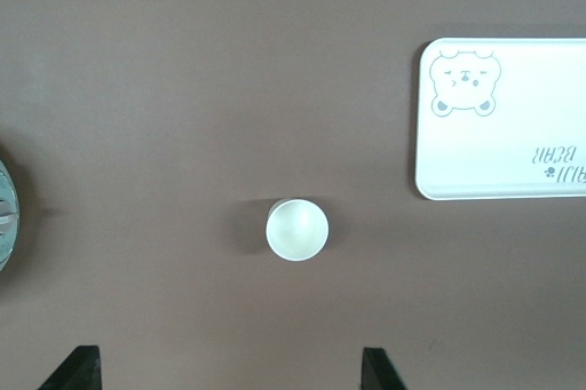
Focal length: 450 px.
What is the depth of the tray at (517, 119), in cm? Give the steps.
Real size: about 22.5 cm
Edge pixels: (517, 38), (517, 198)
Apparent size = 198 - 38 = 160 px
Depth = focal length * real size / apparent size = 450 * 22.5 / 160 = 63.3 cm
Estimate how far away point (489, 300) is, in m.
0.67
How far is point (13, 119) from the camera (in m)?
0.58
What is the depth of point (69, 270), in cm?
61.8
